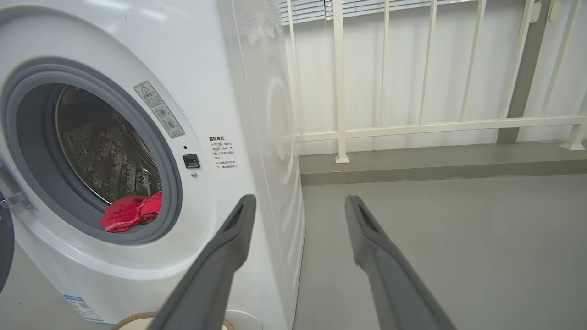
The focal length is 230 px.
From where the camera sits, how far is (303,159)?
1.362 metres

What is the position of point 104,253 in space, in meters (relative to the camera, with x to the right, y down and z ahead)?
(-0.404, 0.152, 0.473)

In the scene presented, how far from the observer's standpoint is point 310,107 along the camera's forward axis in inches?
49.73

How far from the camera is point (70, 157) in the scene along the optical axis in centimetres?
48.7

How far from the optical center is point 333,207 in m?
1.007

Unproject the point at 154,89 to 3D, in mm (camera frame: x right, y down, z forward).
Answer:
(-185, -126, 298)

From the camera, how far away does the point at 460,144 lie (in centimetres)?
127.0

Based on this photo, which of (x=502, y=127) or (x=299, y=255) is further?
(x=502, y=127)

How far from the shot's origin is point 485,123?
1098 millimetres

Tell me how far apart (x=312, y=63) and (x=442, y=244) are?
1.012 m

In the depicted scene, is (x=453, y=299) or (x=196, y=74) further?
(x=453, y=299)

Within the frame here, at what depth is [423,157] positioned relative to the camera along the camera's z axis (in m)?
1.199

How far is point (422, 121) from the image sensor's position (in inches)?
44.90

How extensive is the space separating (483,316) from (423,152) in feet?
3.039

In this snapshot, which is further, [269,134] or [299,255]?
[299,255]

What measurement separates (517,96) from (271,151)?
136.4cm

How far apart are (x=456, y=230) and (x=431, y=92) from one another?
2.369 feet
